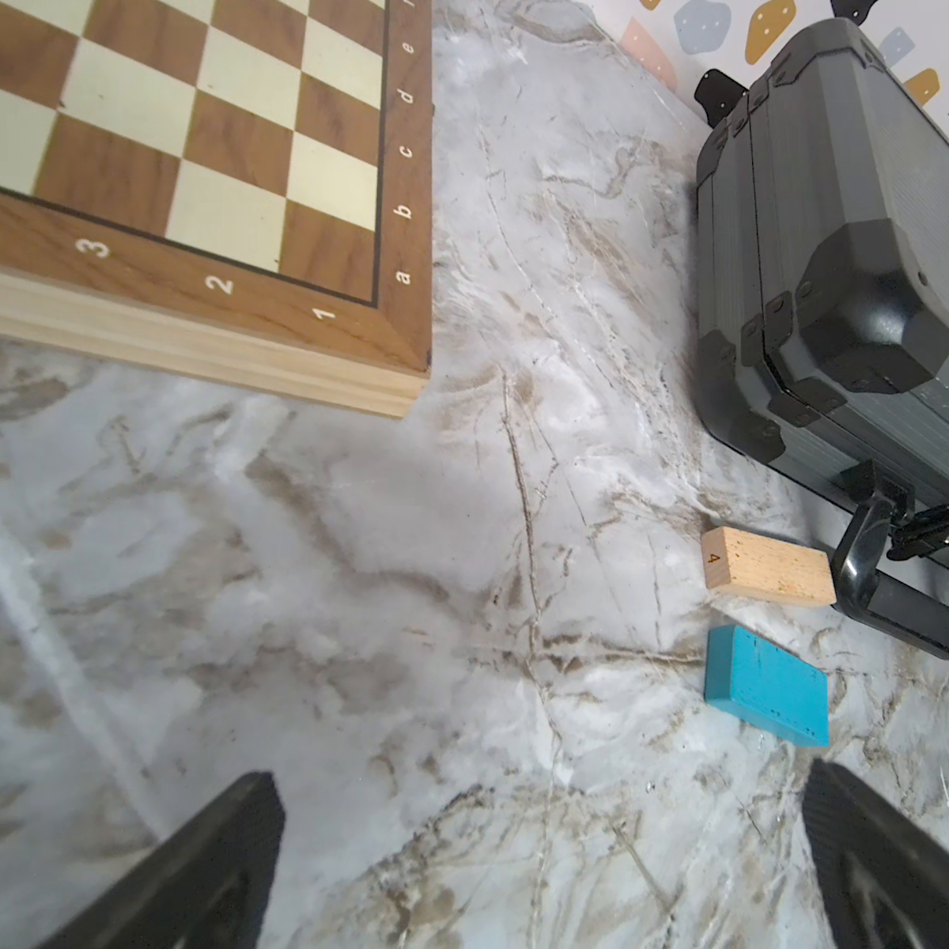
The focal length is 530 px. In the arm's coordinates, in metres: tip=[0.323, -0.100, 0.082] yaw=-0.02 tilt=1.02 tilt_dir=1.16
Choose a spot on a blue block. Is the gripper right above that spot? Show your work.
Blue block: at (766, 686)
Going straight down, the gripper lands at: (410, 784)
Offset right in the picture ~ 0.140 m
Offset up in the picture ~ 0.031 m
Picture right, in the arm's axes = (cos(yaw), sin(yaw)) = (cos(-0.02), sin(-0.02)) = (1.000, -0.020)
Picture up, in the arm's axes = (-sin(yaw), cos(yaw)) = (0.020, 1.000)
Move = offset right * picture right + offset up * picture up = 0.140 * (1.000, -0.020) + 0.031 * (0.020, 1.000) = (0.141, 0.028) m
New position = tip + move = (0.323, -0.100) + (0.141, 0.028) = (0.464, -0.072) m
Distance to move = sqrt(0.141**2 + 0.028**2) = 0.144 m
Lined up (within 0.02 m)? 0.144 >= 0.02, so no
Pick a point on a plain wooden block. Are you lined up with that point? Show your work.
Plain wooden block: at (766, 568)
Going straight down, the gripper lands at: (410, 784)
Offset right in the picture ~ 0.151 m
Offset up in the picture ~ 0.079 m
Picture right, in the arm's axes = (cos(yaw), sin(yaw)) = (cos(-0.02), sin(-0.02)) = (1.000, -0.020)
Picture up, in the arm's axes = (-sin(yaw), cos(yaw)) = (0.020, 1.000)
Move = offset right * picture right + offset up * picture up = 0.151 * (1.000, -0.020) + 0.079 * (0.020, 1.000) = (0.153, 0.076) m
New position = tip + move = (0.323, -0.100) + (0.153, 0.076) = (0.476, -0.024) m
Distance to move = sqrt(0.153**2 + 0.076**2) = 0.171 m
Lined up (within 0.02 m)? 0.171 >= 0.02, so no
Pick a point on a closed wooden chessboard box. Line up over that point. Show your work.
Closed wooden chessboard box: at (163, 163)
Going straight down, the gripper lands at: (410, 784)
Offset right in the picture ~ -0.093 m
Offset up in the picture ~ 0.138 m
Picture right, in the arm's axes = (cos(yaw), sin(yaw)) = (cos(-0.02), sin(-0.02)) = (1.000, -0.020)
Picture up, in the arm's axes = (-sin(yaw), cos(yaw)) = (0.020, 1.000)
Move = offset right * picture right + offset up * picture up = -0.093 * (1.000, -0.020) + 0.138 * (0.020, 1.000) = (-0.090, 0.140) m
New position = tip + move = (0.323, -0.100) + (-0.090, 0.140) = (0.233, 0.040) m
Distance to move = sqrt((-0.090)**2 + 0.140**2) = 0.166 m
Lined up to begin with (within 0.02 m)? 0.166 >= 0.02, so no
